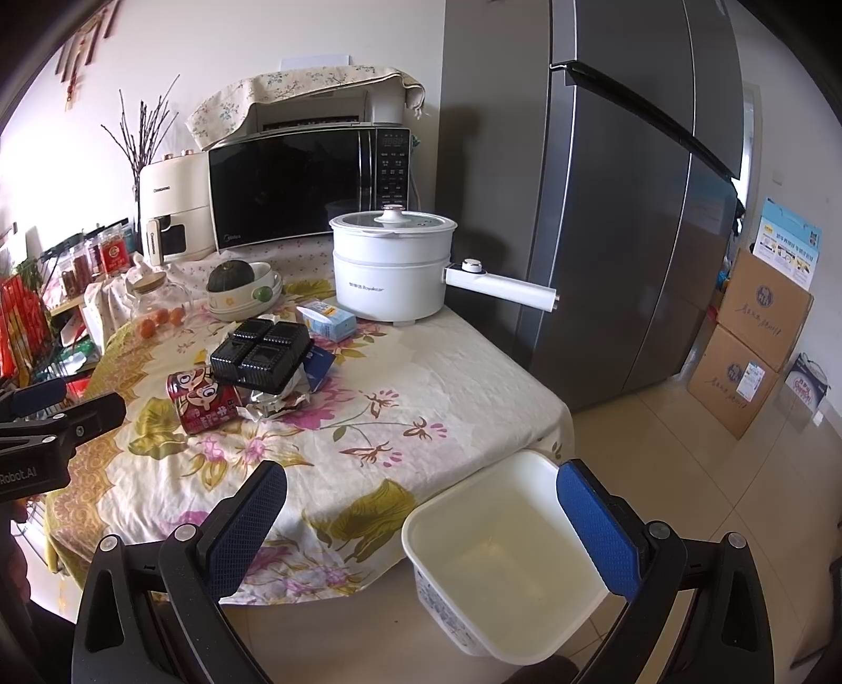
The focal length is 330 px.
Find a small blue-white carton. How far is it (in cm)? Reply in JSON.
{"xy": [327, 319], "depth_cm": 51.1}
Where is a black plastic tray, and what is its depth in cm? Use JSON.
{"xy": [261, 355], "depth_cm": 34.8}
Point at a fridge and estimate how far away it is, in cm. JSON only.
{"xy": [605, 184], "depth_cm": 43.7}
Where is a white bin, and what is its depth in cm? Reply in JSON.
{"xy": [500, 553], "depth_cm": 50.2}
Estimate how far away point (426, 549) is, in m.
0.41
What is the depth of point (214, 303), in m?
0.53
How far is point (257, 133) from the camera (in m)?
0.48
